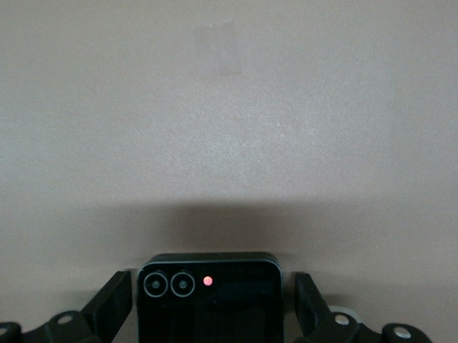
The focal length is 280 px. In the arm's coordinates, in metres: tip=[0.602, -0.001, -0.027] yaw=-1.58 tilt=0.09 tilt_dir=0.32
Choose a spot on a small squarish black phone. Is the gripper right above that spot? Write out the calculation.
Small squarish black phone: pixel (211, 299)
Where the gripper would land: (213, 279)
Offset right in the picture: about 0.002 m
Offset up in the picture: about 0.001 m
Picture right, in the arm's axes = (cos(yaw), sin(yaw)) = (cos(-1.58), sin(-1.58)) = (-0.009, -1.000)
Picture up, in the arm's axes = (-sin(yaw), cos(yaw)) = (1.000, -0.009)
Move = offset right * picture right + offset up * picture up = 0.002 * (-0.009, -1.000) + 0.001 * (1.000, -0.009) = (0.001, -0.002) m
New position = tip + move = (0.602, -0.001) + (0.001, -0.002) = (0.603, -0.003) m
Distance to move = sqrt(0.001^2 + (-0.002)^2) = 0.002 m
Lined up (within 0.02 m)? 0.002 < 0.02, so yes
